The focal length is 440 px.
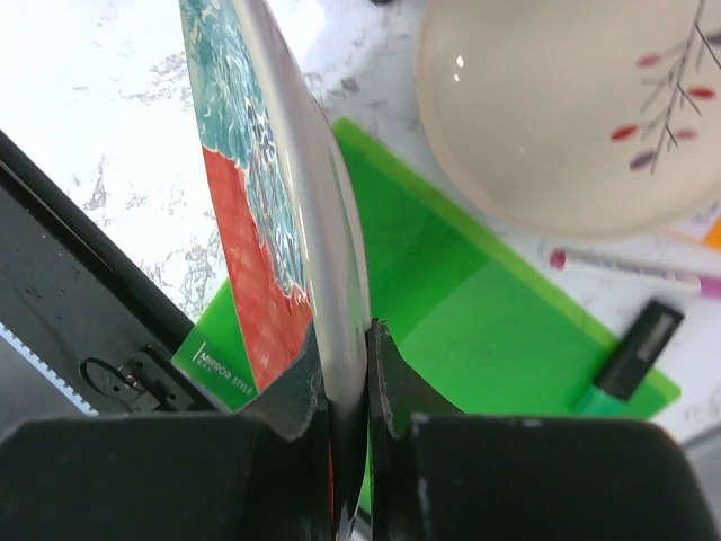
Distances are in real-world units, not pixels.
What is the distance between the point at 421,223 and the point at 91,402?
0.356 metres

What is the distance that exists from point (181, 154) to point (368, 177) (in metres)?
0.144

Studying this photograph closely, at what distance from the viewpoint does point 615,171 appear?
265mm

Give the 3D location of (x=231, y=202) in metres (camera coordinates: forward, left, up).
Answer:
(0.248, 0.071, 0.039)

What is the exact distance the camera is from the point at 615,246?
0.290m

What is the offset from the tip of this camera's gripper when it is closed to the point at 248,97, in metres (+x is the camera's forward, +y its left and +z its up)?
(0.021, 0.041, 0.088)

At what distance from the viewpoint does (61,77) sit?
1.080ft

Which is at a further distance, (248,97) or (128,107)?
(128,107)

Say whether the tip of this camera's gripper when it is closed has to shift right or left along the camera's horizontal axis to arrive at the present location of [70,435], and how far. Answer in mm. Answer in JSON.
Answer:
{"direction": "left", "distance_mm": 20}

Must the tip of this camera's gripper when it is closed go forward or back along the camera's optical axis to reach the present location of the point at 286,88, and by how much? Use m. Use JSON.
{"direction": "back", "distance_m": 0.062}

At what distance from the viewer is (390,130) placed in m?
0.297

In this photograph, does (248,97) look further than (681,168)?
No

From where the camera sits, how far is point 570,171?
0.890 feet

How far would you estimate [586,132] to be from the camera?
263mm

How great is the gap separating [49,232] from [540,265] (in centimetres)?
39.6

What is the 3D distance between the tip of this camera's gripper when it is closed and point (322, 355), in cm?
5.6

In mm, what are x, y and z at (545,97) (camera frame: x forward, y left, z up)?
(263, -113, 105)

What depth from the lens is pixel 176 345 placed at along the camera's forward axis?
38.7 centimetres

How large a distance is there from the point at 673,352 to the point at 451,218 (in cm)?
18.3

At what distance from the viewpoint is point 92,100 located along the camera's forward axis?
1.084 feet

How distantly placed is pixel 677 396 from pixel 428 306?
7.52 inches

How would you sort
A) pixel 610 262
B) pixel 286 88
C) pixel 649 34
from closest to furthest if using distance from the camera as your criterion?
pixel 286 88, pixel 649 34, pixel 610 262

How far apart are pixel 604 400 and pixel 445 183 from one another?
0.625 ft

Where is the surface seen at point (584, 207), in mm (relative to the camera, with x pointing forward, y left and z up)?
(275, -142, 40)

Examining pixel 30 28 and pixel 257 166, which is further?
pixel 30 28

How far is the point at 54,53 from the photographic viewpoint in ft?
1.064

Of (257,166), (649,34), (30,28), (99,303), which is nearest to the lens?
(257,166)
